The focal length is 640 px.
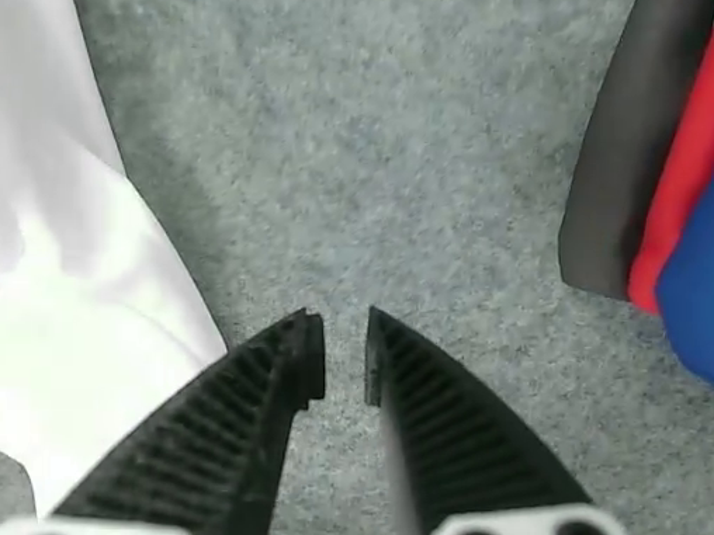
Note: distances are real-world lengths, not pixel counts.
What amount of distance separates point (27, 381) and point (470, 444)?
18.6cm

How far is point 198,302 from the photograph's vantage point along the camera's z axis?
0.215m

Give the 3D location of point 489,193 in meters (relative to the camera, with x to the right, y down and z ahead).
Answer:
(0.042, -0.024, 0.202)

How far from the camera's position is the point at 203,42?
0.186 metres

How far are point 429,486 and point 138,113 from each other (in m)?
0.151

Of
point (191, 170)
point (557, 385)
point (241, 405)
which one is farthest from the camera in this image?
point (557, 385)

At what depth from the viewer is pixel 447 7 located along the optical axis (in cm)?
18.3

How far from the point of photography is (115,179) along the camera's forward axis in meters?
0.200

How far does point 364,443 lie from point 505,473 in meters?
0.149

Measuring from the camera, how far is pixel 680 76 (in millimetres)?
171

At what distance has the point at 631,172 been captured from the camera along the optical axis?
0.177m

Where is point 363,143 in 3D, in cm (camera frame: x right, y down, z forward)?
(0.2, -3.8, 19.6)

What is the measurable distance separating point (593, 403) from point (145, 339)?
158mm

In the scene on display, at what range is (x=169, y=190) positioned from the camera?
20.1 cm

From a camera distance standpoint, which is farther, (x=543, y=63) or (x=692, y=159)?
(x=543, y=63)

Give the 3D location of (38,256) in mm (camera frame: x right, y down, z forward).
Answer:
(-104, -4, 210)

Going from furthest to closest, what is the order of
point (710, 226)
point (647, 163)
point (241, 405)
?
point (647, 163), point (710, 226), point (241, 405)

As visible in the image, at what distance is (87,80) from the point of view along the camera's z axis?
0.190 meters

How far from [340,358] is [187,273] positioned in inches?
2.34

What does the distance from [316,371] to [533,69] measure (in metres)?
0.118

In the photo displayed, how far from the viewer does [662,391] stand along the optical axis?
0.226 meters

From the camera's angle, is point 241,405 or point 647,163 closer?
point 241,405

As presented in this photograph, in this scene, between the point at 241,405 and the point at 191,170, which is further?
the point at 191,170
